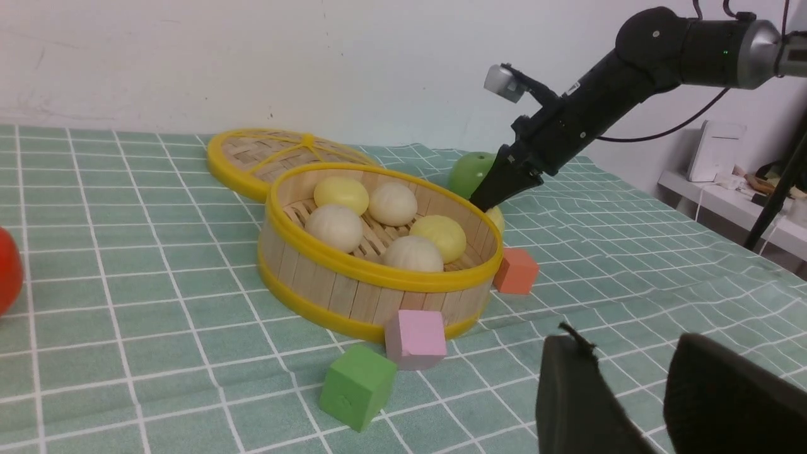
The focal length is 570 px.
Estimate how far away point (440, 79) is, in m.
0.890
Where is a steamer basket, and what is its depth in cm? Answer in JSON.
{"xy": [335, 285], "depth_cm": 42.3}
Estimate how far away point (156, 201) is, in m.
0.534
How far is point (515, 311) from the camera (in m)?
0.534
